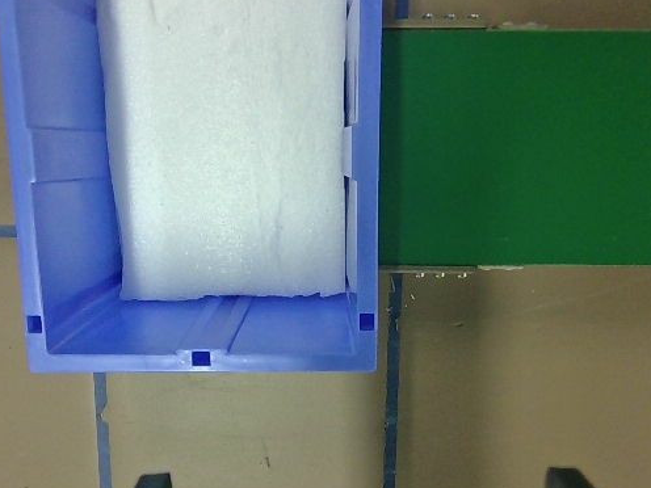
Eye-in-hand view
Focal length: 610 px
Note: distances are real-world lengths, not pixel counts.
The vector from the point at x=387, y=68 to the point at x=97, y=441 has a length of 0.372 m.
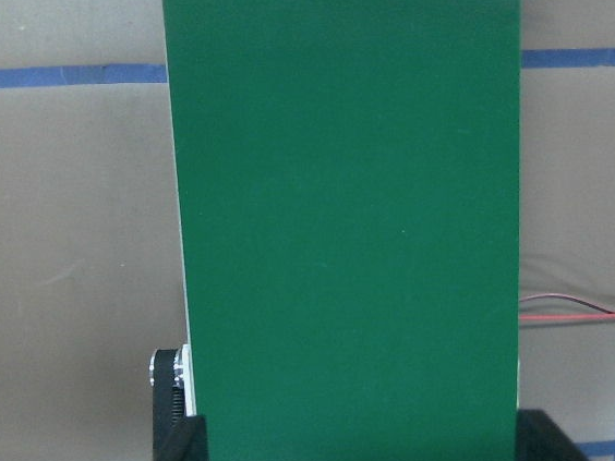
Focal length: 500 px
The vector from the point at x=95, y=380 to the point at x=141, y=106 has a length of 0.162 m.
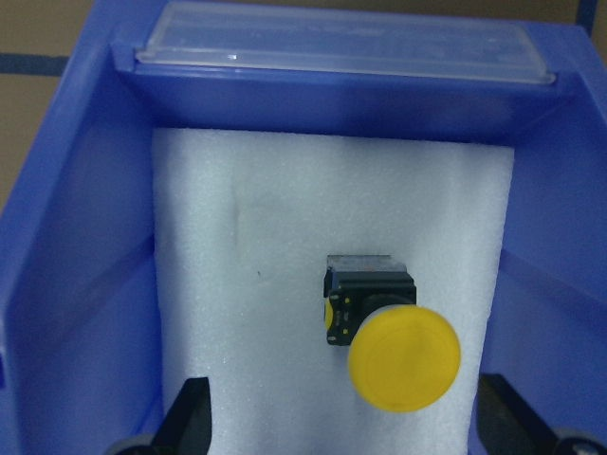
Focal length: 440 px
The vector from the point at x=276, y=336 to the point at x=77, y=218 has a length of 0.112 m.
